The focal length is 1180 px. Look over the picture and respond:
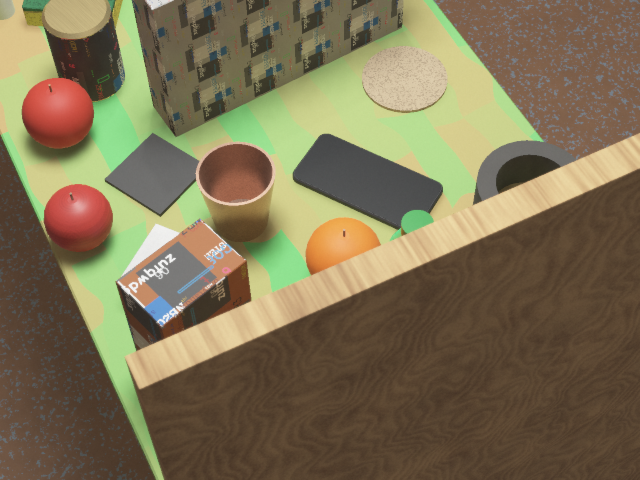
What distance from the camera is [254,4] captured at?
1215mm

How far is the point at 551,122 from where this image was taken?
239.2 centimetres

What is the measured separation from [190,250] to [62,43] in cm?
34.5

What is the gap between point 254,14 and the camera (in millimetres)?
1226

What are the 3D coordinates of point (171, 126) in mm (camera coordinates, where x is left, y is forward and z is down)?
(163, 1295, -125)

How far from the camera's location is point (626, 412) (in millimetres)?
976

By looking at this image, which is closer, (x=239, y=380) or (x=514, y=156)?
(x=239, y=380)

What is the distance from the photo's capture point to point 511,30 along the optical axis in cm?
253.6

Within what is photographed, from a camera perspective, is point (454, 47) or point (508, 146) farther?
point (454, 47)

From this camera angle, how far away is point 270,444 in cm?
69.0

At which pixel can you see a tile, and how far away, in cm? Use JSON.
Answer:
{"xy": [155, 174], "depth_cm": 126.7}

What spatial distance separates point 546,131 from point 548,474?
1.46 metres

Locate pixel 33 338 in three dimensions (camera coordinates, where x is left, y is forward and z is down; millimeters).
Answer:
(518, 2131, 178)

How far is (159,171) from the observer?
1269 mm

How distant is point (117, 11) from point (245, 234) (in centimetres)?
36.4

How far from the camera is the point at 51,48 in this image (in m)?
1.28

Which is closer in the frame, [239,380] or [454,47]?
[239,380]

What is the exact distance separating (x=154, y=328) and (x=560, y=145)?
59.26 inches

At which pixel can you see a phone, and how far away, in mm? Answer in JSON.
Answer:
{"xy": [365, 181], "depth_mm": 1254}
